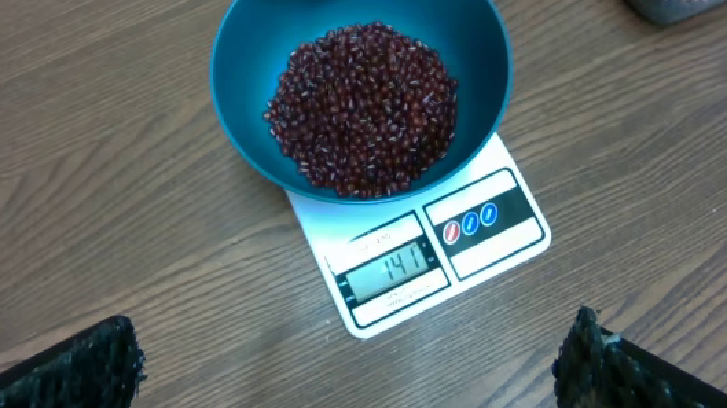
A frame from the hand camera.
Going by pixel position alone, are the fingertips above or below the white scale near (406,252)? Below
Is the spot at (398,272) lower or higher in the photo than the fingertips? Higher
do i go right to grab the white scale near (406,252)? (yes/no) Yes
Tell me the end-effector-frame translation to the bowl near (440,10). Right: 5.4 cm, up: 4.7 cm, forward: 24.0 cm
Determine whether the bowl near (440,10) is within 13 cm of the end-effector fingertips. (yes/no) No
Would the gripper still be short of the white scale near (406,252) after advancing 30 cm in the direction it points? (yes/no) No
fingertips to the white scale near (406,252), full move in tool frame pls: Right: 3.3 cm, down: 9.9 cm, forward: 17.7 cm
